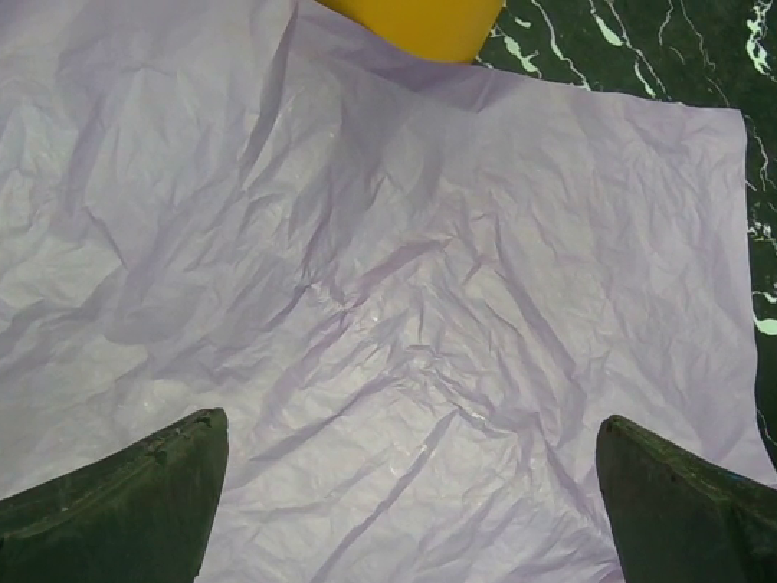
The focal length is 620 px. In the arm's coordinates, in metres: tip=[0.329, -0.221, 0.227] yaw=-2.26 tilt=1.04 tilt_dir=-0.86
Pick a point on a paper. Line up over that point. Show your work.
Paper: pixel (182, 208)
Spot straight below the gripper: (315, 432)
Gap right in the picture ~ -0.072 m
Gap up in the picture ~ 0.108 m
Picture right, in the arm's axes = (cos(yaw), sin(yaw)) = (cos(-2.26), sin(-2.26)) = (-0.636, -0.772)
Picture up, in the arm's axes = (-sin(yaw), cos(yaw)) = (0.772, -0.636)
Move = gap right * picture right + gap up * picture up = -0.072 * (-0.636, -0.772) + 0.108 * (0.772, -0.636) = (0.129, -0.013) m
Target = tip + move = (0.329, -0.221) + (0.129, -0.013) = (0.458, -0.234) m
Length of the move = sqrt(0.129**2 + (-0.013)**2) = 0.130 m
Lined up to begin with (within 0.02 m)? 0.130 >= 0.02, so no
